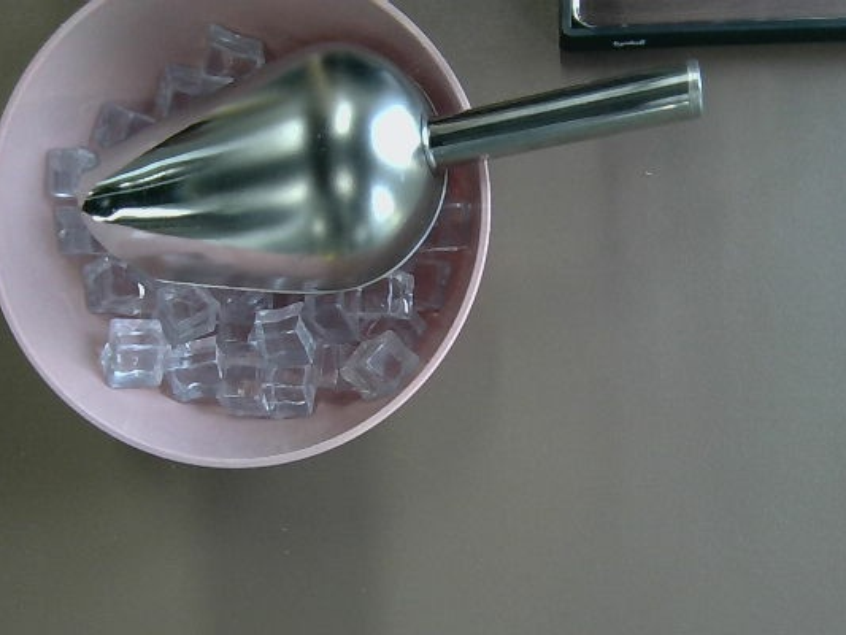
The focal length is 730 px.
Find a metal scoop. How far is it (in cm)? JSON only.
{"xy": [302, 181], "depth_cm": 27.1}
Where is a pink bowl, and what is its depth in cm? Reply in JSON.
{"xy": [111, 51], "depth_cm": 30.7}
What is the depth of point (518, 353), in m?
0.377
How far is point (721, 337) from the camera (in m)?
0.373
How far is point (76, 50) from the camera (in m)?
0.296
